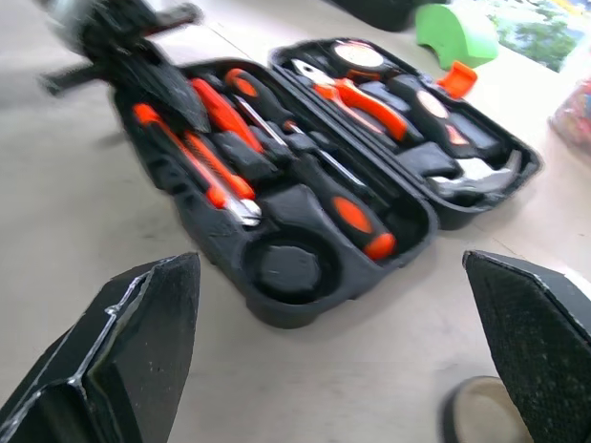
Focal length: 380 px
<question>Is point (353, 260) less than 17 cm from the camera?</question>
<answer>No</answer>
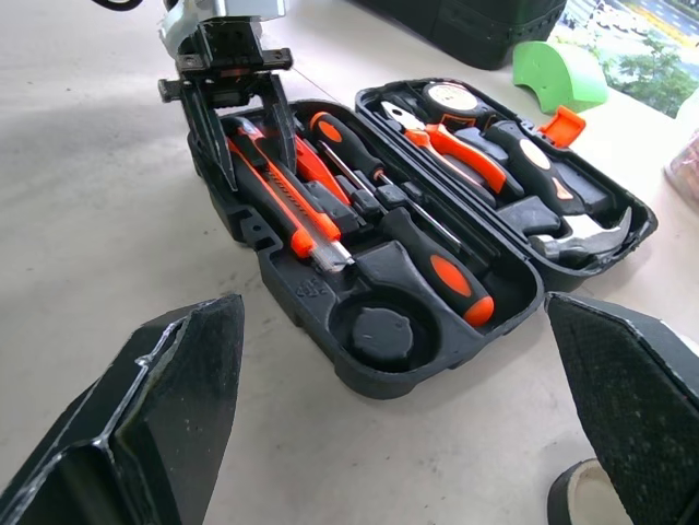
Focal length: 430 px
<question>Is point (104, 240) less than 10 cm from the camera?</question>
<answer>No</answer>
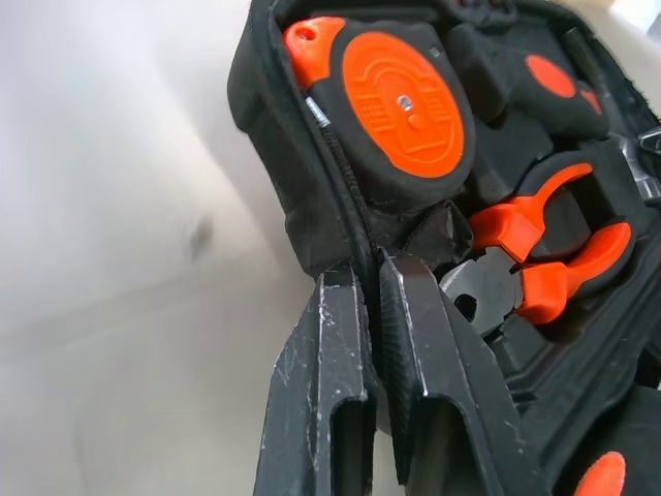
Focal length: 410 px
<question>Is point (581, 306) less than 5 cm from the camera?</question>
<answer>No</answer>
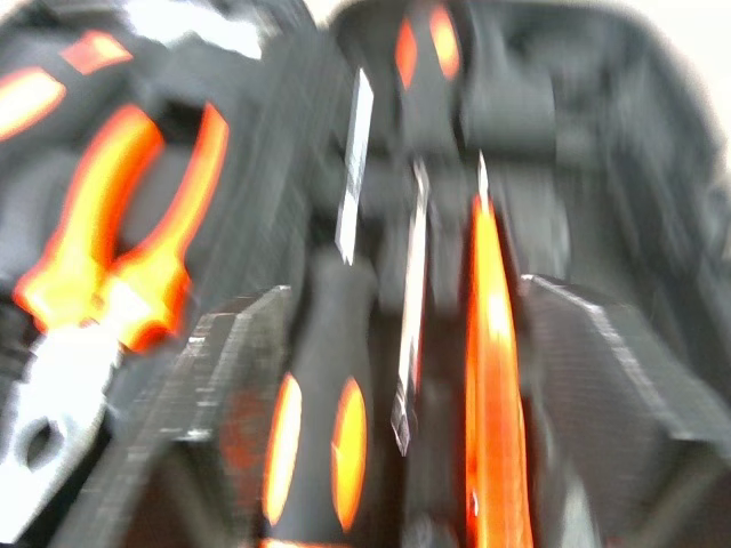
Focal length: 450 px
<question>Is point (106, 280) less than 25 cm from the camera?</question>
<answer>Yes</answer>
